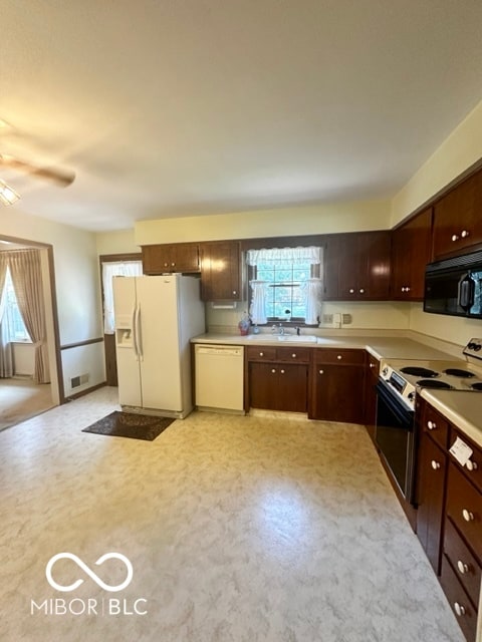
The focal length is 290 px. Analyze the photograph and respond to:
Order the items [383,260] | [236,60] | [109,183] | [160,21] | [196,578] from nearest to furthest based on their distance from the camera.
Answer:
[160,21] < [236,60] < [196,578] < [109,183] < [383,260]

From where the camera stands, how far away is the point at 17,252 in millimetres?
4898

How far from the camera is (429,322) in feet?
9.59

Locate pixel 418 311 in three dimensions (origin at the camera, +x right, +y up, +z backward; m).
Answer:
(1.98, 0.11, -3.23)

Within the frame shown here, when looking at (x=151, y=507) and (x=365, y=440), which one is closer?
(x=151, y=507)

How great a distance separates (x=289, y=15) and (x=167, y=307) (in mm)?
2687

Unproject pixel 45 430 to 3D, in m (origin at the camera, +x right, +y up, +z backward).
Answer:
(-2.17, -1.22, -3.21)

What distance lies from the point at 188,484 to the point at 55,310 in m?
2.99

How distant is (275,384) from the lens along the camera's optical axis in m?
3.41

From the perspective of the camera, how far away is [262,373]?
3436 millimetres

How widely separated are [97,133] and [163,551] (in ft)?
8.50

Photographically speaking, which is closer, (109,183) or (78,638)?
(78,638)

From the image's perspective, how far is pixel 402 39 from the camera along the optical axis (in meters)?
1.20

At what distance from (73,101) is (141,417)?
308 centimetres

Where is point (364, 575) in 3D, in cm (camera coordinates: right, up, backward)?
(65, -135, -154)

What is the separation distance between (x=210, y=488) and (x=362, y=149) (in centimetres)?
279

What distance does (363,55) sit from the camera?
1278 millimetres

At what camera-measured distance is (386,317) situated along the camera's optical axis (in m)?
3.55

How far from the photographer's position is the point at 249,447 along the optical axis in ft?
9.23

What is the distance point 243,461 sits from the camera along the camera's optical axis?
259cm

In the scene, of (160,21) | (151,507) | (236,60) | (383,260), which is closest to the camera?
(160,21)

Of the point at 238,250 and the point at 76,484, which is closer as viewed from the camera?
the point at 76,484

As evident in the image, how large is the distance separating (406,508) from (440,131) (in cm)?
249
